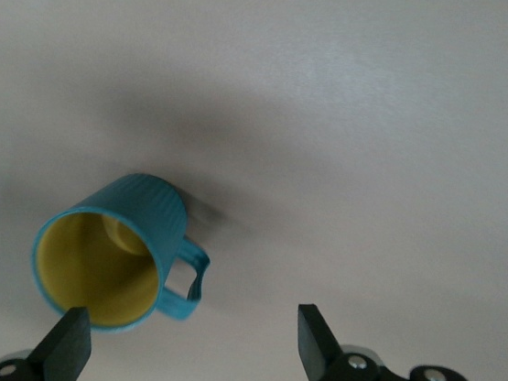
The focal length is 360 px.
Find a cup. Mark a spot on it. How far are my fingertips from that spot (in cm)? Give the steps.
Where the fingertips would meet: pixel (194, 311), depth: about 16.4 cm
Cup: pixel (103, 255), depth: about 28.7 cm
Ahead = object depth - fingertip depth = 28.7 - 16.4 = 12.3 cm
Right of the fingertips: about -8.1 cm
Down from the fingertips: about -0.1 cm
Total distance = sqrt(ahead^2 + right^2 + down^2) = sqrt(12.3^2 + (-8.1)^2 + (-0.1)^2) = 14.7 cm
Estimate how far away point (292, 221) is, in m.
0.285
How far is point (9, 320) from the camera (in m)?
0.347
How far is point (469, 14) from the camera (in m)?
0.233
